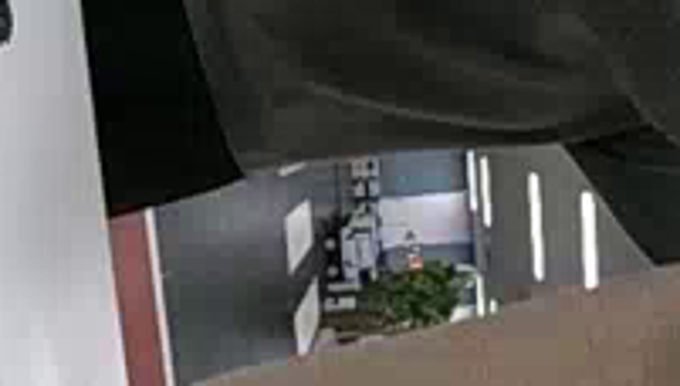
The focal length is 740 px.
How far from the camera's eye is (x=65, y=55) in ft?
1.85

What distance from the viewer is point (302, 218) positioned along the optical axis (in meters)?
7.96

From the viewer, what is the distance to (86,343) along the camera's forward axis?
55.2cm

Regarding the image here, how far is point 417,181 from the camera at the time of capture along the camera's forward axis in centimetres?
1503.4

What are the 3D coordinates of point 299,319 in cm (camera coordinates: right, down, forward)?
(-40.6, 125.0, 714.6)

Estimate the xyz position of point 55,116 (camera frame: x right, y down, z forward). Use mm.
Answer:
(-212, -57, 538)

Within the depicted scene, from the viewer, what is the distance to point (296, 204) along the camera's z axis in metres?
7.52

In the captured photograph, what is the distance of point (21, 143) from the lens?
0.49 meters

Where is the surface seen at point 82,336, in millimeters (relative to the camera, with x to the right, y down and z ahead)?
(-198, 111, 550)

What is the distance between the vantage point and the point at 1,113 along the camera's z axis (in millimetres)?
465

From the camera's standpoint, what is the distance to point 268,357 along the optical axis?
5456 mm

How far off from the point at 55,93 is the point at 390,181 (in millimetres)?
14581

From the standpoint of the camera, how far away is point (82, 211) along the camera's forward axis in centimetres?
57.0
